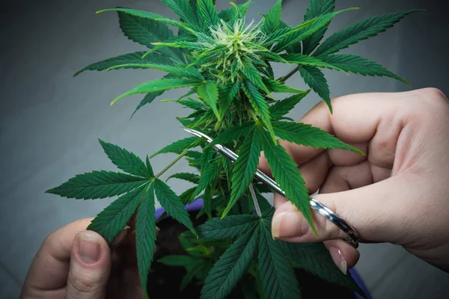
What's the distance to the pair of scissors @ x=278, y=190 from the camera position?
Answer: 9.0 inches
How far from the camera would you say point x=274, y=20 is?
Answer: 7.9 inches
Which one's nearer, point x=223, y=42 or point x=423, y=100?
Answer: point x=223, y=42
